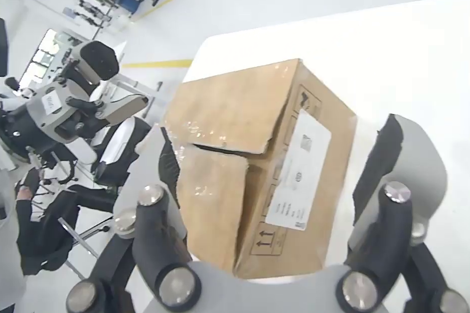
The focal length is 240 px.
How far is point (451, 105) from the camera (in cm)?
29.3
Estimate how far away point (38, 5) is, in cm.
503.4
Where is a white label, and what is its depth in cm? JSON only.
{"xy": [298, 169], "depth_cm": 27.6}
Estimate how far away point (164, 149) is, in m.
0.106
